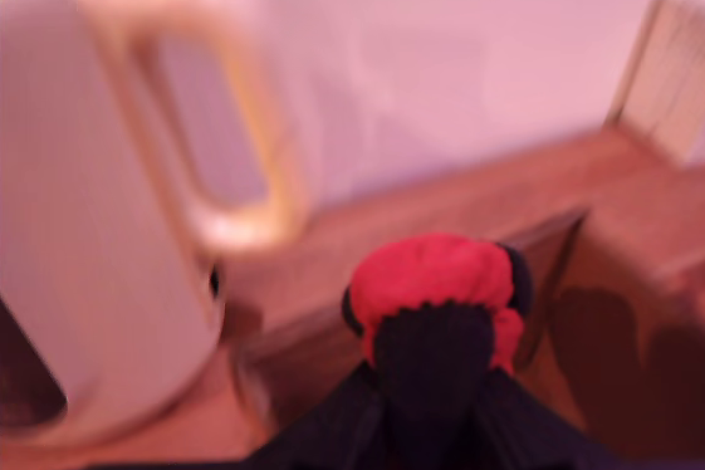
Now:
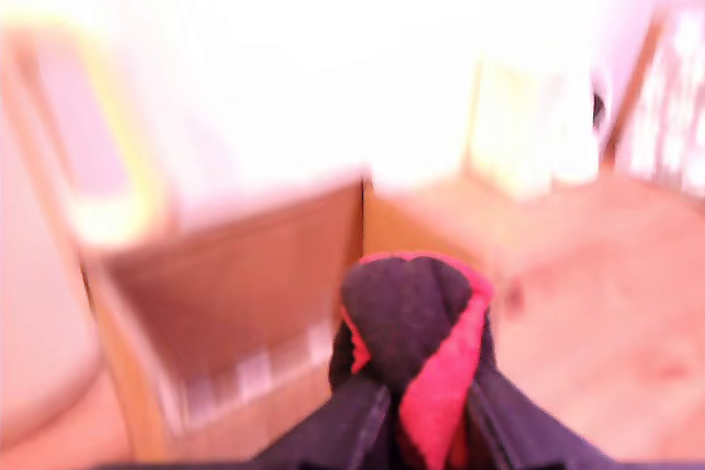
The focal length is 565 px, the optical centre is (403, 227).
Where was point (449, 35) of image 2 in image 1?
out of view
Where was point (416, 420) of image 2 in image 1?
moved
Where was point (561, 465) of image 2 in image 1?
on the gripper
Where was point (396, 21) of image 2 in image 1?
out of view
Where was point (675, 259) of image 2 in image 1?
out of view
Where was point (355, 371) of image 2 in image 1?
on the gripper
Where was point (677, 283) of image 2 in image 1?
out of view
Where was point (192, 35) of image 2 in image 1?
out of view
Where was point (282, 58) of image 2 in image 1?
out of view
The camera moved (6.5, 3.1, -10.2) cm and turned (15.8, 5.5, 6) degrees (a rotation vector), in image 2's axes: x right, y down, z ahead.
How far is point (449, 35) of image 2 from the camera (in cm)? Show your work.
Same point in image 1: out of view, so can't triangulate
Depth by eye ≈ 56.9 cm
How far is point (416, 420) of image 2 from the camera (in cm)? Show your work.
Same point in image 1: it moved, so can't triangulate
Depth by eye ≈ 9.7 cm
